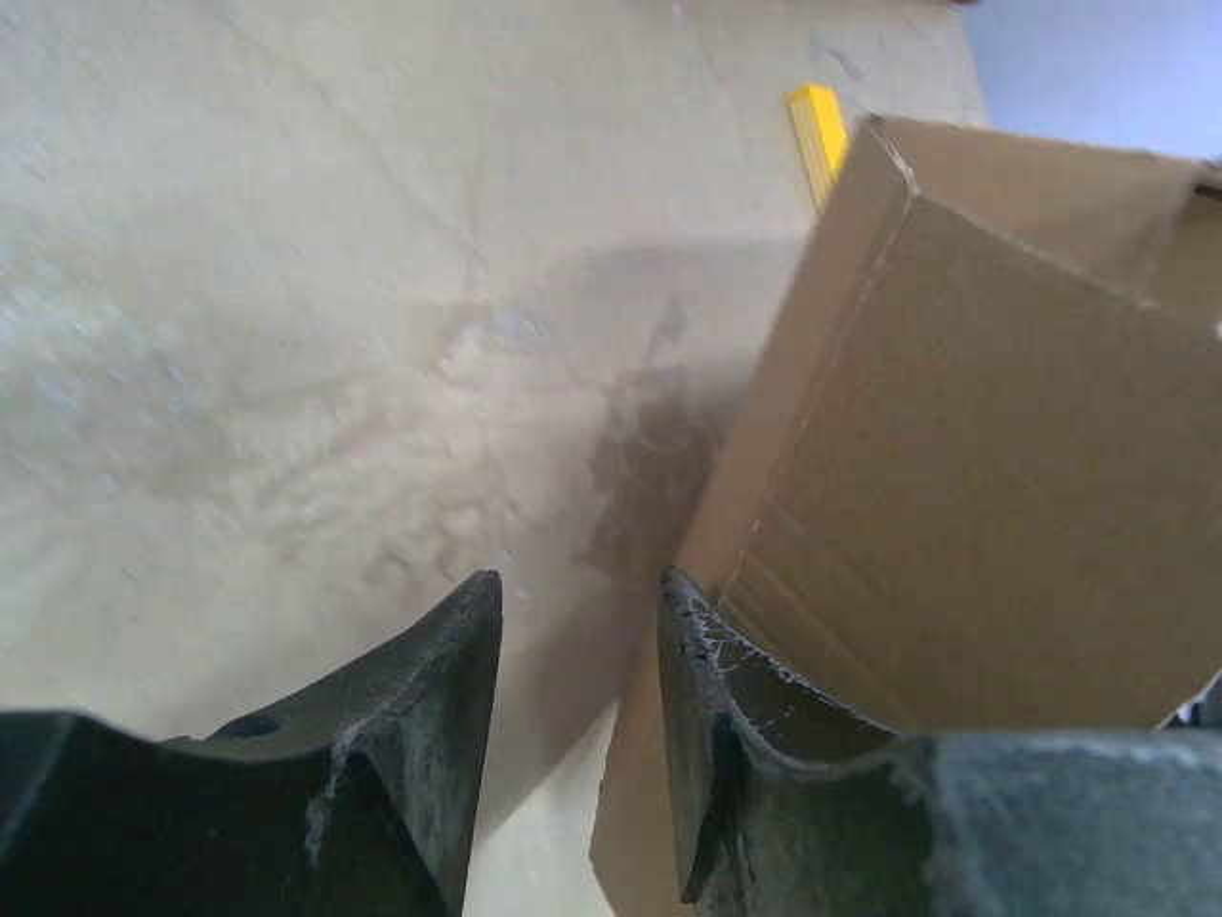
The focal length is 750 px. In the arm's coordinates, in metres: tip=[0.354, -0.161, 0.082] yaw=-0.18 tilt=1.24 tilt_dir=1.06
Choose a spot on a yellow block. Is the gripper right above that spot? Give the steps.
Yellow block: at (812, 104)
Where the gripper would land: (409, 611)
Offset right in the image ≈ 0.193 m
Offset up in the image ≈ 0.268 m
Image right, in the arm's axes = (cos(yaw), sin(yaw)) = (cos(-0.18), sin(-0.18)) = (0.984, -0.179)
Image up, in the arm's axes = (-sin(yaw), cos(yaw)) = (0.179, 0.984)
Move = offset right × image right + offset up × image up = 0.193 × (0.984, -0.179) + 0.268 × (0.179, 0.984) = (0.238, 0.229) m
New position = tip + move = (0.354, -0.161) + (0.238, 0.229) = (0.592, 0.068) m
Length of the move = √(0.238² + 0.229²) = 0.330 m
Lined up (within 0.02 m)? 0.330 ≥ 0.02, so no
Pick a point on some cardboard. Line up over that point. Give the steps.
Cardboard: at (961, 507)
Where the gripper would land: (409, 611)
Offset right in the image ≈ 0.026 m
Offset up in the image ≈ 0.010 m
Image right, in the arm's axes = (cos(yaw), sin(yaw)) = (cos(-0.18), sin(-0.18)) = (0.984, -0.179)
Image up, in the arm's axes = (-sin(yaw), cos(yaw)) = (0.179, 0.984)
Move = offset right × image right + offset up × image up = 0.026 × (0.984, -0.179) + 0.010 × (0.179, 0.984) = (0.027, 0.005) m
New position = tip + move = (0.354, -0.161) + (0.027, 0.005) = (0.381, -0.156) m
Length of the move = √(0.027² + 0.005²) = 0.027 m
Lined up before the move (within 0.02 m)? 0.027 ≥ 0.02, so no
